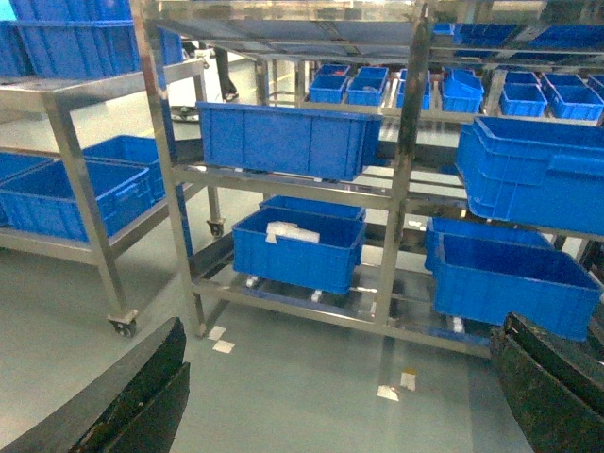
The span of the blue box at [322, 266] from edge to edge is 415mm.
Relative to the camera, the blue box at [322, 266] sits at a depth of 1237mm.
